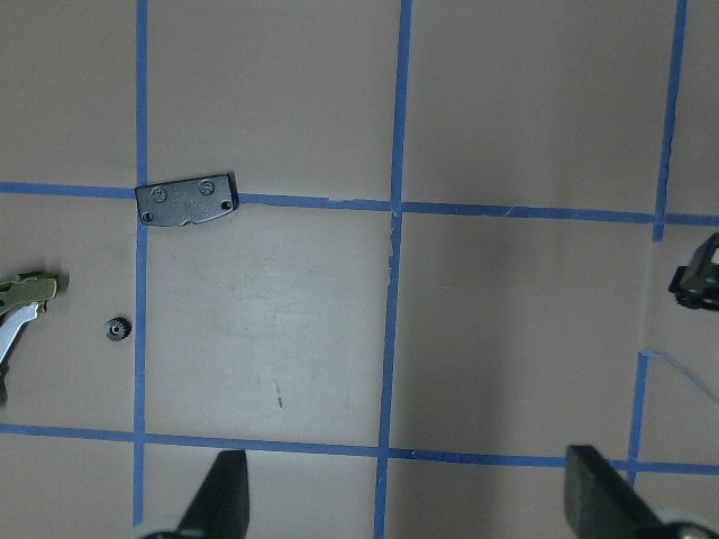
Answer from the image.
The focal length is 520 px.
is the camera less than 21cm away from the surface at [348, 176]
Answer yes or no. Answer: No
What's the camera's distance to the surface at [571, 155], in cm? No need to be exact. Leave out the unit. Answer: 48
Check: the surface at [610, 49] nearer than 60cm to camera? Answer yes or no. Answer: Yes
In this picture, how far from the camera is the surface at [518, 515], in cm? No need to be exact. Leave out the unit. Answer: 51
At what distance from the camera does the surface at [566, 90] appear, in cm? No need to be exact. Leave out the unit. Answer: 47
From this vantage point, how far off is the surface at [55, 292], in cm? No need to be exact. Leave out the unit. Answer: 49
